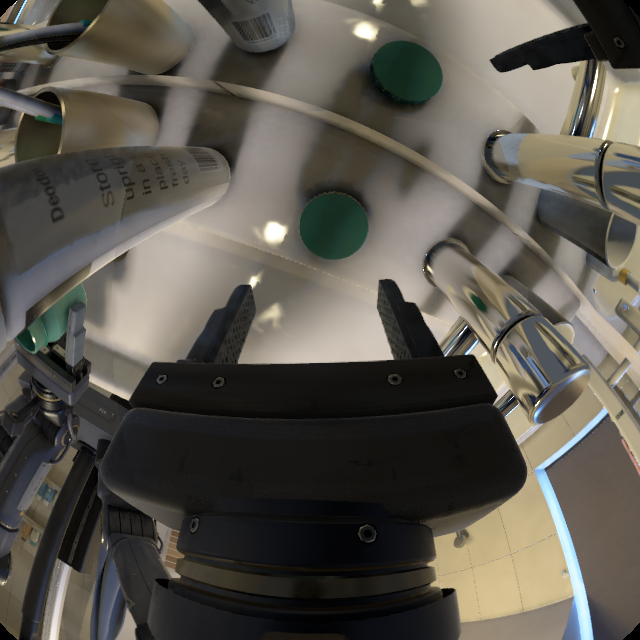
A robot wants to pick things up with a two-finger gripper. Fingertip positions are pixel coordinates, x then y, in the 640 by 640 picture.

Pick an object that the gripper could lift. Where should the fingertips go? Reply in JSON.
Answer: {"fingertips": [[288, 233], [377, 216]]}

